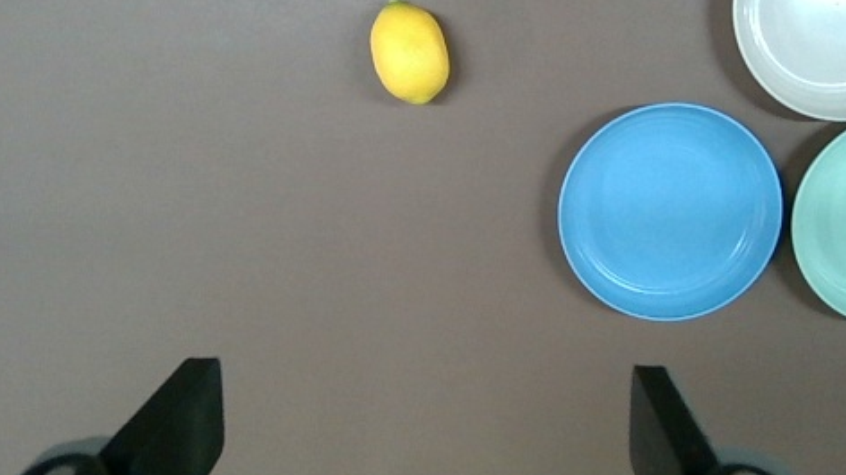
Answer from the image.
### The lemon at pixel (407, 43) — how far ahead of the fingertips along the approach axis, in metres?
~0.410 metres

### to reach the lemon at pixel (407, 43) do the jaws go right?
No

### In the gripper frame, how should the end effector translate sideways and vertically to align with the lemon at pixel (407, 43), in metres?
Left: 0.042 metres; up: 0.102 metres

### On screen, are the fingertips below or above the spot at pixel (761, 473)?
Above

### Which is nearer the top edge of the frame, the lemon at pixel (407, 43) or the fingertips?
The lemon at pixel (407, 43)

